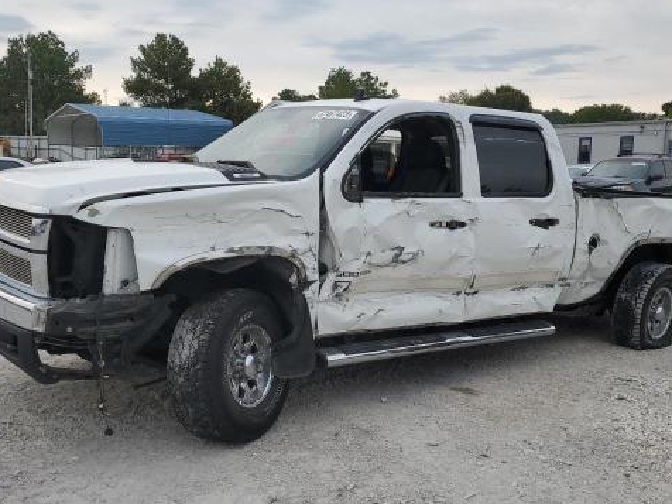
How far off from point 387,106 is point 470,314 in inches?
63.8

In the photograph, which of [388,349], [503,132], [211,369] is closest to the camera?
[211,369]

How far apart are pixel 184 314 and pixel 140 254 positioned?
0.52 meters

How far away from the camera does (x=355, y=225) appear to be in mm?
4692

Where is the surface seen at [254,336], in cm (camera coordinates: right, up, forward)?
(-47, -49, 435)

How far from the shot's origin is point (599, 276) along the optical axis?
6499mm

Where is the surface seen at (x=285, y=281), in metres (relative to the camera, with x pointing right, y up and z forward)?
(-0.29, -0.17, 4.43)

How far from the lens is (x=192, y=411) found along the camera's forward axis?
13.4 ft

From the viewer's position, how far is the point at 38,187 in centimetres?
392

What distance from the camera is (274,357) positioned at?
445 centimetres

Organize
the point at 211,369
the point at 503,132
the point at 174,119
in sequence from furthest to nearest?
1. the point at 174,119
2. the point at 503,132
3. the point at 211,369

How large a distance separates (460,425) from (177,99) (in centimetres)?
6584

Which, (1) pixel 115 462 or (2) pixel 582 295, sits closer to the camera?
(1) pixel 115 462

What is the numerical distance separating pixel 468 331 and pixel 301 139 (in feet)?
6.19

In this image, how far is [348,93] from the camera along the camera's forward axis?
197 feet

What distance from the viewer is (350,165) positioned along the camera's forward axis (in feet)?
15.4

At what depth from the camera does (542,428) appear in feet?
15.8

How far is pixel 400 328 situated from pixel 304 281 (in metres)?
0.95

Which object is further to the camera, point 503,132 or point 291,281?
point 503,132

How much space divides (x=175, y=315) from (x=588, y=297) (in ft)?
12.3

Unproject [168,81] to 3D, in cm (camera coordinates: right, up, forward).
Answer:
(-1469, 1498, 6739)

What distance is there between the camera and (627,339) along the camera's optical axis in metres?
6.85

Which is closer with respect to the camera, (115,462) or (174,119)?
(115,462)
